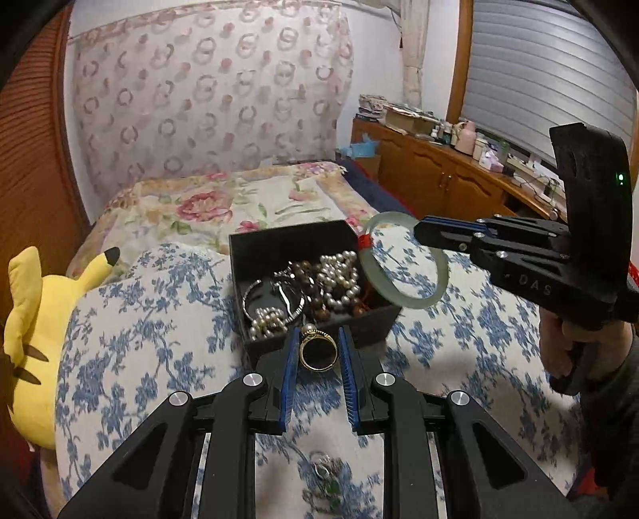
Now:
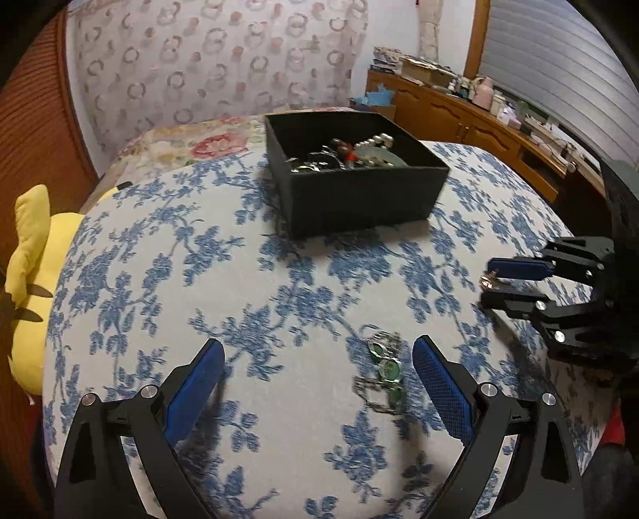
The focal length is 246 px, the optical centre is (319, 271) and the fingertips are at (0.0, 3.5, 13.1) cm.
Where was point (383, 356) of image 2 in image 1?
[327, 477]
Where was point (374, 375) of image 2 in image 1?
[319, 488]
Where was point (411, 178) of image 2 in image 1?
[363, 322]
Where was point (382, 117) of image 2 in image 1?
[348, 223]
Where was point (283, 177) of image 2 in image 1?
[240, 319]
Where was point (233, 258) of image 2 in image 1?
[206, 389]
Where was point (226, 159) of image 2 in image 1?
[199, 268]
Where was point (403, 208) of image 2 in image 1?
[357, 339]
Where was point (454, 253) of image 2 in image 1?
[406, 375]
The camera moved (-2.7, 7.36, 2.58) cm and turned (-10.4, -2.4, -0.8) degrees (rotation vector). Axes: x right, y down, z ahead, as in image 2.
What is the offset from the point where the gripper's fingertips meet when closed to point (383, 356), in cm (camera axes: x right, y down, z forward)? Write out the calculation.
Match in image 1: (327, 477)
Lens distortion: too large to triangulate
Estimated depth: about 13.2 cm
Right of the camera: about 3.7 cm
Down from the camera: about 4.9 cm
From the fingertips = (right, down, depth) - fingertips = (3.7, 4.9, 13.2) - (0.0, 3.5, 13.1) = (3.7, 1.4, 0.1) cm
Between the fingers? maybe
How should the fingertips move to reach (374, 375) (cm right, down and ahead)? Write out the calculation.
Match in image 1: (319, 488)
Lens distortion: too large to triangulate
Estimated depth: about 12.6 cm
Right of the camera: about 3.1 cm
Down from the camera: about 5.7 cm
From the fingertips = (right, down, depth) - fingertips = (3.1, 5.7, 12.6) - (0.0, 3.5, 13.1) = (3.1, 2.2, -0.5) cm
Between the fingers? no
